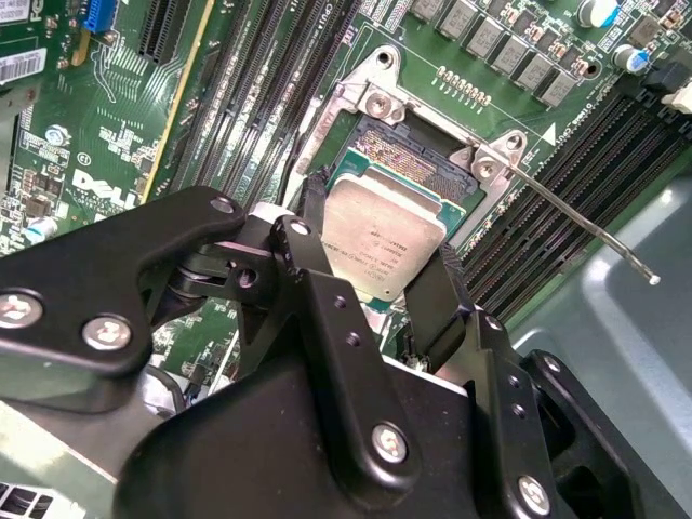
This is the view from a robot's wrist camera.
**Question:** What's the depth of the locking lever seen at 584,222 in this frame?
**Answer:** ~0.118m.

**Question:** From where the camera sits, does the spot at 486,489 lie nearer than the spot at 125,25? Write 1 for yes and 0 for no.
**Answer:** 1

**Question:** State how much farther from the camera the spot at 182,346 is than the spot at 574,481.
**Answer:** ~0.129m.

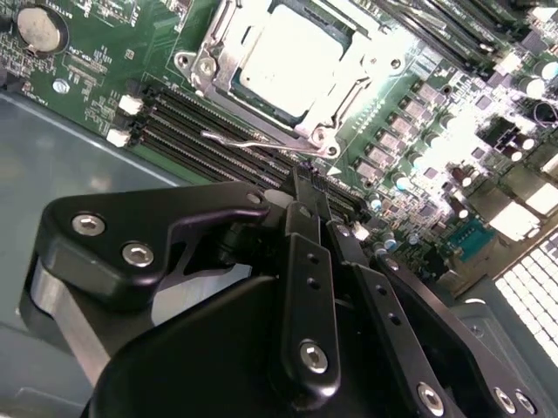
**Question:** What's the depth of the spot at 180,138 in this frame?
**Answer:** ~0.196m.

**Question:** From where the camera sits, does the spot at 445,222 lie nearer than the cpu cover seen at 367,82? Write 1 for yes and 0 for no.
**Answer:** 0

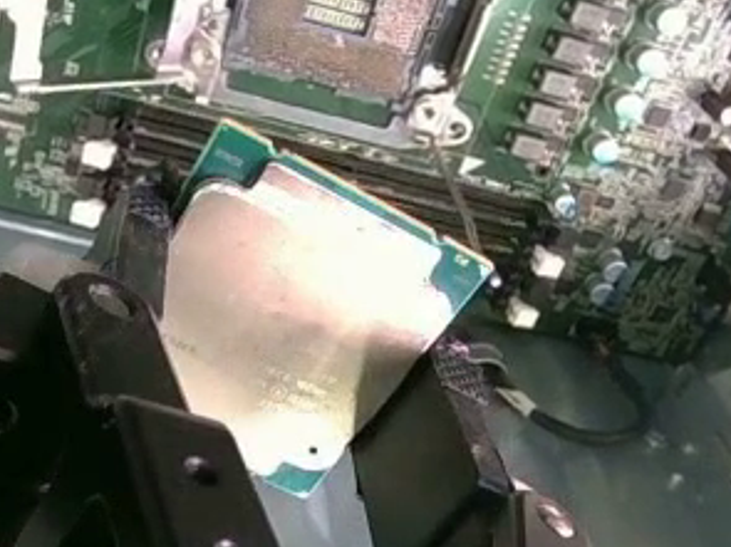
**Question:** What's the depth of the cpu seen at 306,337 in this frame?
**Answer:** ~0.147m.

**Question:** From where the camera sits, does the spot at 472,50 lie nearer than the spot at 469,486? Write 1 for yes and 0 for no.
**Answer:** 0

